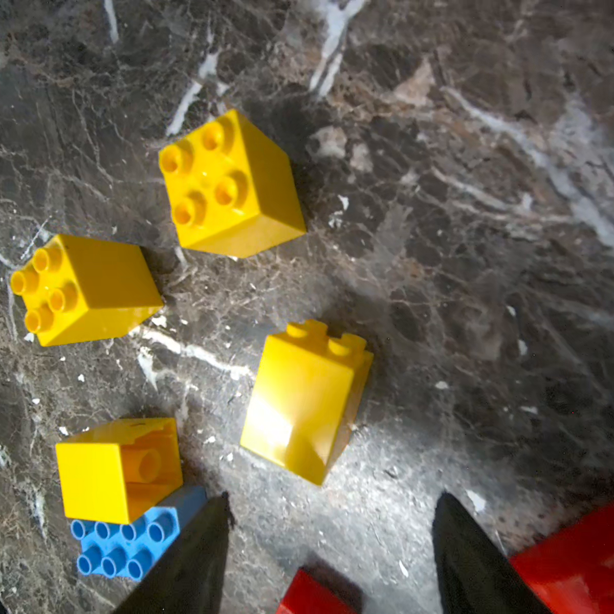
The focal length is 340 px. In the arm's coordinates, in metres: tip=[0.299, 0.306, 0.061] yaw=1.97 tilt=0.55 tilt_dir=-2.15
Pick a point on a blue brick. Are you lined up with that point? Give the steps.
Blue brick: at (123, 551)
Spot straight below the gripper: (364, 448)
Gap right in the image ≈ -0.110 m
Gap up in the image ≈ -0.053 m
Image right, in the arm's axes = (cos(yaw), sin(yaw)) = (cos(1.97), sin(1.97)) = (-0.389, 0.921)
Image up, in the arm's axes = (-sin(yaw), cos(yaw)) = (-0.921, -0.389)
Move = gap right * image right + gap up * image up = -0.110 * (-0.389, 0.921) + (-0.053) * (-0.921, -0.389) = (0.092, -0.081) m
Goal = tip + move = (0.299, 0.306) + (0.092, -0.081) = (0.391, 0.225) m
Distance to move = sqrt(0.092^2 + (-0.081)^2) = 0.123 m
Lined up (within 0.02 m)? 0.123 >= 0.02, so no
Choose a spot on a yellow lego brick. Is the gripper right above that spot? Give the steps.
Yellow lego brick: at (225, 169)
Spot straight below the gripper: (364, 448)
Gap right in the image ≈ -0.035 m
Gap up in the image ≈ 0.093 m
Image right, in the arm's axes = (cos(yaw), sin(yaw)) = (cos(1.97), sin(1.97)) = (-0.389, 0.921)
Image up, in the arm's axes = (-sin(yaw), cos(yaw)) = (-0.921, -0.389)
Move = gap right * image right + gap up * image up = -0.035 * (-0.389, 0.921) + 0.093 * (-0.921, -0.389) = (-0.072, -0.068) m
Goal = tip + move = (0.299, 0.306) + (-0.072, -0.068) = (0.227, 0.238) m
Distance to move = sqrt((-0.072)^2 + (-0.068)^2) = 0.099 m
Lined up (within 0.02 m)? 0.099 >= 0.02, so no
